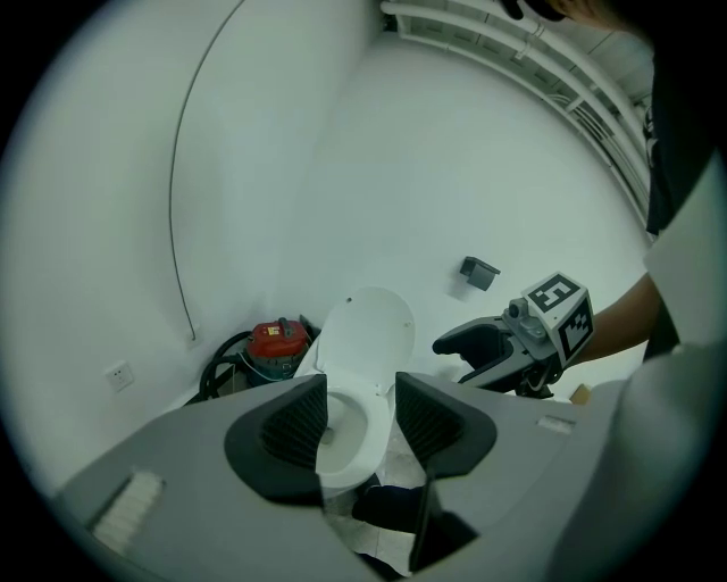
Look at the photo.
Can I get the width of the lid located at (367, 337), in cm? A rough figure will do.
36
